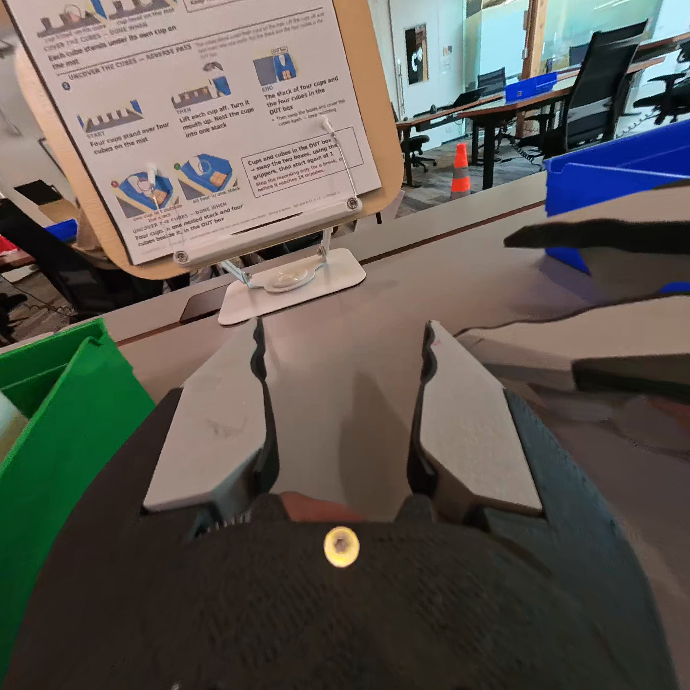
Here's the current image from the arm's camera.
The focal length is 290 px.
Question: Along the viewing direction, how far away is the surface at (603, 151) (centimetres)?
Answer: roughly 30.8 cm

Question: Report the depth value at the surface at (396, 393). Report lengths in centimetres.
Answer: roughly 24.0 cm

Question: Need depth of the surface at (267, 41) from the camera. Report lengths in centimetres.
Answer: roughly 28.7 cm

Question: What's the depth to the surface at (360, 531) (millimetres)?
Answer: roughly 52 mm

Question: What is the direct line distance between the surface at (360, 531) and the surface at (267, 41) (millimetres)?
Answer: roughly 416 mm

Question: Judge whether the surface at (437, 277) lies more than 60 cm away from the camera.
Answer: no

